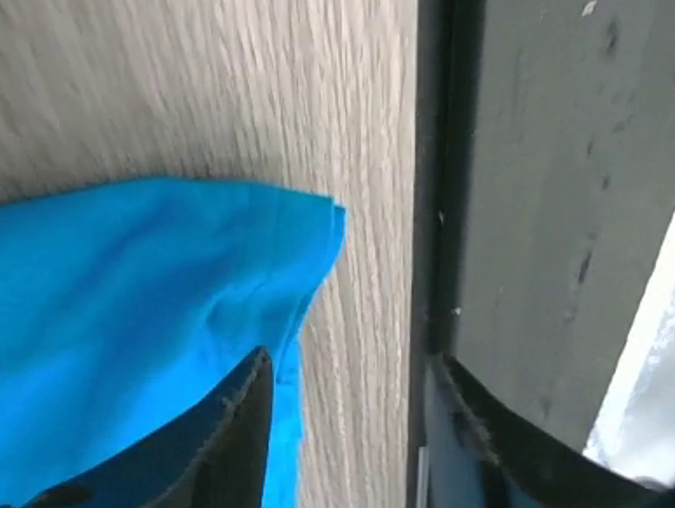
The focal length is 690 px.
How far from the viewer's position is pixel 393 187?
200mm

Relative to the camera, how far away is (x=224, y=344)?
177 millimetres

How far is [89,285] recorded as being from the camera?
16.3cm

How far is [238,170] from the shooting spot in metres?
0.173

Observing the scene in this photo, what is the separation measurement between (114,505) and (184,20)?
10.7 centimetres

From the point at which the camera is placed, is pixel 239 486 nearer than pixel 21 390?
Yes

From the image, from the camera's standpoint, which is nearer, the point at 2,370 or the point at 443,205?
the point at 2,370

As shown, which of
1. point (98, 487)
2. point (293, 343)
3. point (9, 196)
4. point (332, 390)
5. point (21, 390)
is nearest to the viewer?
point (98, 487)

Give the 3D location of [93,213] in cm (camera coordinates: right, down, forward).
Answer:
(-5.5, -0.9, 15.7)

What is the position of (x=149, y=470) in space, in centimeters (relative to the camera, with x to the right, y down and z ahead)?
(-2.2, 2.5, 8.0)

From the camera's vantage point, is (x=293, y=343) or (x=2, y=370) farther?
(x=293, y=343)

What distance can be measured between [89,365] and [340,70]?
94 mm

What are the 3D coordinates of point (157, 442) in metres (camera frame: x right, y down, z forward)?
(-0.024, 0.025, 0.092)

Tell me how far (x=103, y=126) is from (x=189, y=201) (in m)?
0.026

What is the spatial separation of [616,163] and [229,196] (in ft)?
0.470

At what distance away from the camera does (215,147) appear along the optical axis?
0.165m

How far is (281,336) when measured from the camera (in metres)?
0.187

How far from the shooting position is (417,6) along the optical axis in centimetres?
16.8

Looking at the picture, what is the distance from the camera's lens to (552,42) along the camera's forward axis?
7.45 inches

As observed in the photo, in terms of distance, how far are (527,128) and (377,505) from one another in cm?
20.1

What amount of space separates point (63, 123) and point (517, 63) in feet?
0.388

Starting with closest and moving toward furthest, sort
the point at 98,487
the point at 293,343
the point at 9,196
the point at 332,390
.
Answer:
the point at 98,487 → the point at 9,196 → the point at 293,343 → the point at 332,390

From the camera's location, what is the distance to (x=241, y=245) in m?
0.170
